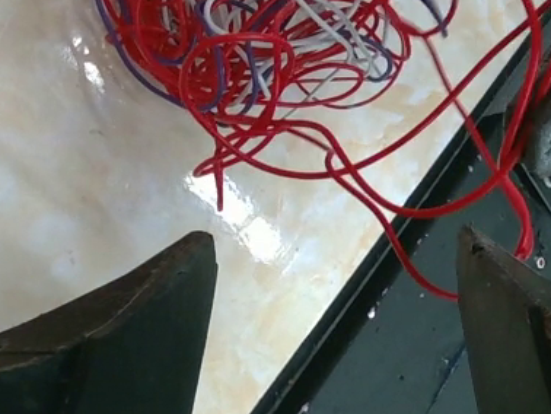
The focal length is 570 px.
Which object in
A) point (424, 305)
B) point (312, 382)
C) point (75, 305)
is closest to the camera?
point (75, 305)

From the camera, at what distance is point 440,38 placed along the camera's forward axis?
300mm

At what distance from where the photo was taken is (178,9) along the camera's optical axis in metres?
0.200

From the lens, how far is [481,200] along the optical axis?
31.1 centimetres

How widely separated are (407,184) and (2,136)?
18.3 centimetres

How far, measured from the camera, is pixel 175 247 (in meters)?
0.133

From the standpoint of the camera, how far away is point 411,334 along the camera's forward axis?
28.6cm

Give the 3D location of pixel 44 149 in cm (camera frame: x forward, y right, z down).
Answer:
(20.3, -7.9, -2.0)

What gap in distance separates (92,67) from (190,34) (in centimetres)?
3.8

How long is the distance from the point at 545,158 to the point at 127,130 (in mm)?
155

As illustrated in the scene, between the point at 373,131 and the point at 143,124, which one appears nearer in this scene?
the point at 143,124

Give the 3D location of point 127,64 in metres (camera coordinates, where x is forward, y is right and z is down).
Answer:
(0.215, -0.055, -0.053)

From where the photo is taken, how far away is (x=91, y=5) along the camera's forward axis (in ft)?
0.686

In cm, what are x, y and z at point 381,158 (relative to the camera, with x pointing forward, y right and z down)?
(27.9, 5.3, -2.4)

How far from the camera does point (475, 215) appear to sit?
309mm

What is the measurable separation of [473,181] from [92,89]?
0.204 m

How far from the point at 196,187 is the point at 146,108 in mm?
36

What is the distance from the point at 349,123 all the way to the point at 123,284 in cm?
18.1

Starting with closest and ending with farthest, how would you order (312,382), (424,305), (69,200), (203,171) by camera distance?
(69,200)
(203,171)
(312,382)
(424,305)

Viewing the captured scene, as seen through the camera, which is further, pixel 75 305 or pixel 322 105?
pixel 322 105

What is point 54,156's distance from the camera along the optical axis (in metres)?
0.205

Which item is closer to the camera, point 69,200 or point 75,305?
point 75,305

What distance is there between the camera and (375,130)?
27.7 cm
